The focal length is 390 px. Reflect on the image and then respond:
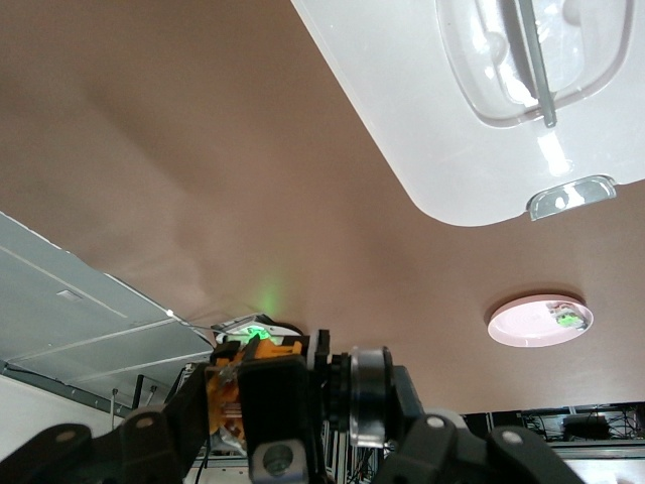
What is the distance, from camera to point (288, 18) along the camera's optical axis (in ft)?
1.233

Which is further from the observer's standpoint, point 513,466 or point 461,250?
point 461,250

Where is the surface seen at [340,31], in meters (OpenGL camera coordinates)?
(0.009, 0.134, -0.243)

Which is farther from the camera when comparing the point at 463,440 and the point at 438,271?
the point at 438,271

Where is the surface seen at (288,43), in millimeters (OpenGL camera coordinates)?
(-38, 205, -393)

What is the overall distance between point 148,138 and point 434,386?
0.926m

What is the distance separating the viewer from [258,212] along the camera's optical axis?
586 mm

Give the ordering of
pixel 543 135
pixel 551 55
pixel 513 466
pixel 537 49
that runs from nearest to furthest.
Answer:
pixel 513 466, pixel 537 49, pixel 551 55, pixel 543 135

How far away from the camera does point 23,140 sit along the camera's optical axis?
51.9 cm

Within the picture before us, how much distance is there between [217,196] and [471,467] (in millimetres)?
523

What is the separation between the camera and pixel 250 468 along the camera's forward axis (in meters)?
0.129

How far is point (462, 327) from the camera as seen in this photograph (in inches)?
31.45

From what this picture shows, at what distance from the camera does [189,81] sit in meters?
0.435

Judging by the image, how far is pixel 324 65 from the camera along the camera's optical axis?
1.330 ft

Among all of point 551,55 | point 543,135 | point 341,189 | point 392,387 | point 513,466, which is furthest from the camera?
point 341,189

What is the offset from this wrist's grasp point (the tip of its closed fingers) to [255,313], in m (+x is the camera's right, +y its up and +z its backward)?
(-0.138, -0.079, -0.661)

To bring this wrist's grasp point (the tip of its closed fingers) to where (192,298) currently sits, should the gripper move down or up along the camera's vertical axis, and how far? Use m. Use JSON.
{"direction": "down", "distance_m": 0.046}

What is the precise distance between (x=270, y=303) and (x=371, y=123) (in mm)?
559

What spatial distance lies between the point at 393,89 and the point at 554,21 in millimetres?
101

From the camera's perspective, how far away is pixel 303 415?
13.3 cm

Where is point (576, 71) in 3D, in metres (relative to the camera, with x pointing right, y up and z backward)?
(0.161, 0.113, -0.249)

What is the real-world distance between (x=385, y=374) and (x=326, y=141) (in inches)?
15.07

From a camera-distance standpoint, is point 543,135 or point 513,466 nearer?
point 513,466

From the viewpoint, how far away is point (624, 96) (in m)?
0.257

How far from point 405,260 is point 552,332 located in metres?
0.362

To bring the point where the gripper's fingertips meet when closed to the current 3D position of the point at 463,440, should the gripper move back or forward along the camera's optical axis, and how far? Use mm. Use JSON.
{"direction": "back", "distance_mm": 54}

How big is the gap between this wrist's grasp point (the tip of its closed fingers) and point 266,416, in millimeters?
33
